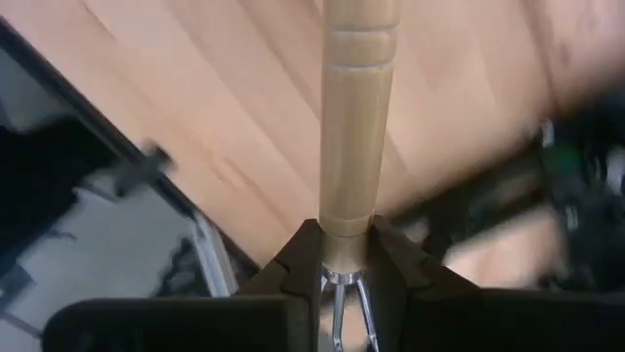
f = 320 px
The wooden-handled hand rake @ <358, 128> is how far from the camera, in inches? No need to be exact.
3 in
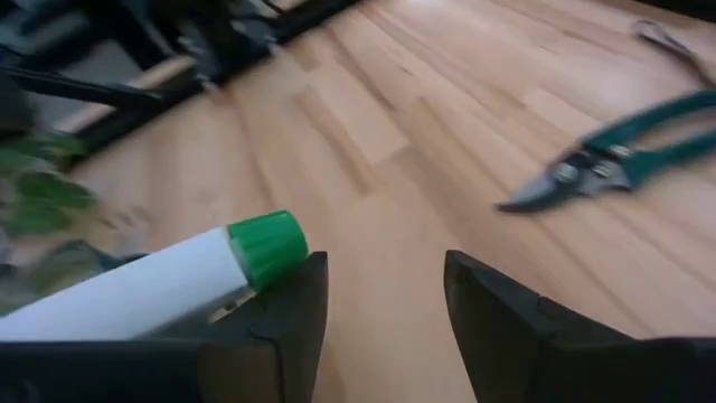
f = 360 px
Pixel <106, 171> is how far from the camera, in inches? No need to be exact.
19 in
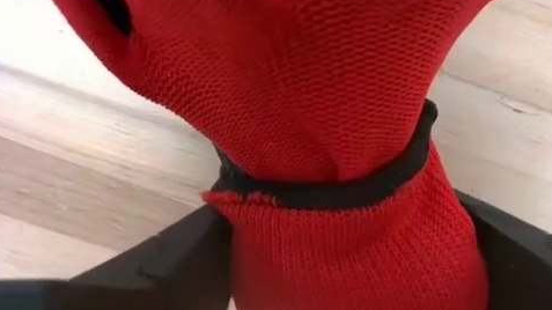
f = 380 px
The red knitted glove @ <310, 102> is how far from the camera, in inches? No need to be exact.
3 in
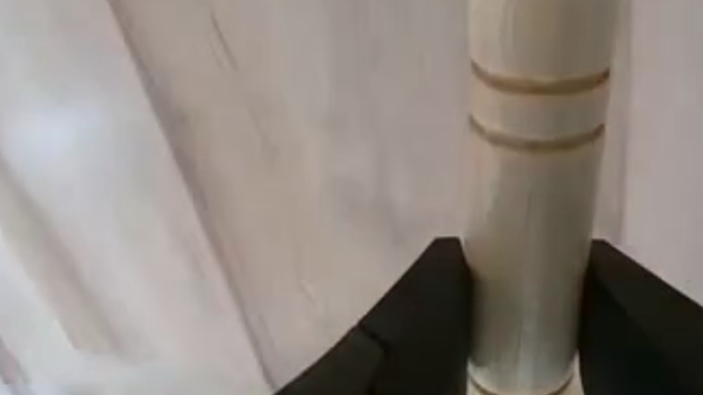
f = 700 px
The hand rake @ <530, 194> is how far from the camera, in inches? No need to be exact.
3 in
